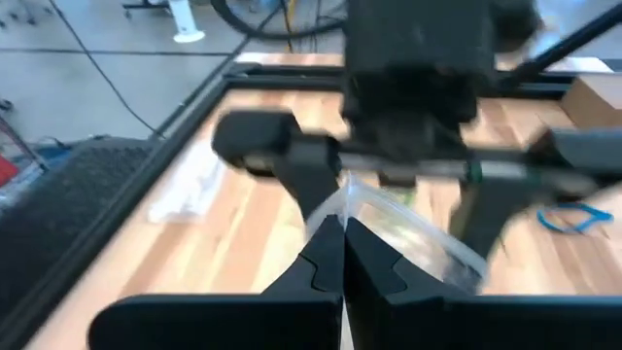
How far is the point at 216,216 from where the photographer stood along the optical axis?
1.249 ft

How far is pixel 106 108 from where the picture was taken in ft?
7.334

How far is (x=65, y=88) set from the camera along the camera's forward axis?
2513mm

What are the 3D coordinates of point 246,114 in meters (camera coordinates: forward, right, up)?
(0.164, -0.035, 0.033)

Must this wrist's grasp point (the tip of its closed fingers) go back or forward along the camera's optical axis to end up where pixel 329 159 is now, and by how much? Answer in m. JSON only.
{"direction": "forward", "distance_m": 0.045}

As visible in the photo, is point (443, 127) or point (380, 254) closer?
point (380, 254)

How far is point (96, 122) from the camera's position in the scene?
2.102 m

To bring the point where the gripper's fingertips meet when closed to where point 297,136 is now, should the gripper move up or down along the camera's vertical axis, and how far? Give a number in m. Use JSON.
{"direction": "up", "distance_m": 0.040}

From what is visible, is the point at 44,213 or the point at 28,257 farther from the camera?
the point at 44,213

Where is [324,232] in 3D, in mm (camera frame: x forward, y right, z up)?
(89, 3, -15)

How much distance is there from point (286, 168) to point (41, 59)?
407.7 centimetres

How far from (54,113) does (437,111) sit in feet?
9.339

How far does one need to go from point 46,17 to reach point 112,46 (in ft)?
6.232

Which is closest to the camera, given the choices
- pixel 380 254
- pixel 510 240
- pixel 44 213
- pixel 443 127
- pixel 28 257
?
pixel 380 254

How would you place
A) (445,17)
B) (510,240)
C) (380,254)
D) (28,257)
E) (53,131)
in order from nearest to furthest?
(380,254), (445,17), (510,240), (28,257), (53,131)

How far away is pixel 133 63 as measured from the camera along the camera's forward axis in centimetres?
283.3

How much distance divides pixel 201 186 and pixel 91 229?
0.430ft

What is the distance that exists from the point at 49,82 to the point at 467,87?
3482mm

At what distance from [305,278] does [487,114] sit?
54.1cm

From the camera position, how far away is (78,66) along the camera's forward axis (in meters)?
2.852

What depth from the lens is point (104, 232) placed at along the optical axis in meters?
0.356

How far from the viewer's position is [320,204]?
155mm

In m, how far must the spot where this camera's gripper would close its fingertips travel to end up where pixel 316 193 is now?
0.047

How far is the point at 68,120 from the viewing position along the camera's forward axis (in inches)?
84.15

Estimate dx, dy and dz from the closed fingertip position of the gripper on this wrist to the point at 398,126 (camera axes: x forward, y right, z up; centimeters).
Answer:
(3.9, 3.0, 4.3)

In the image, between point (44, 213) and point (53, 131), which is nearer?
point (44, 213)

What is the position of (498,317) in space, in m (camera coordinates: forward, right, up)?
(0.035, 0.021, -0.016)
